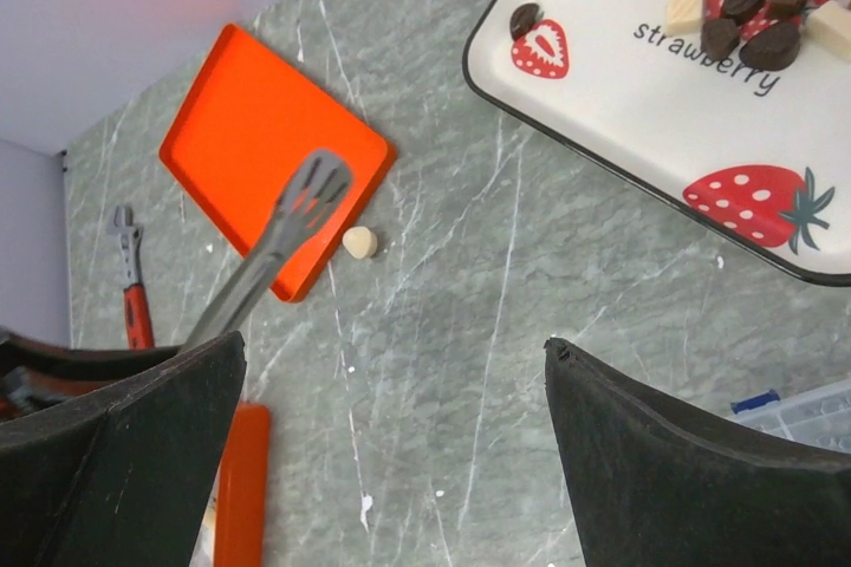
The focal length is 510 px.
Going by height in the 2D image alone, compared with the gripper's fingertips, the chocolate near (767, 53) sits higher.
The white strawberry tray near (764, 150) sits 0.348 meters from the camera.
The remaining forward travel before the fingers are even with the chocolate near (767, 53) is 0.256 meters.
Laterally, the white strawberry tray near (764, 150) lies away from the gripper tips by 0.248 meters to the right.
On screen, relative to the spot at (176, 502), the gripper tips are higher.
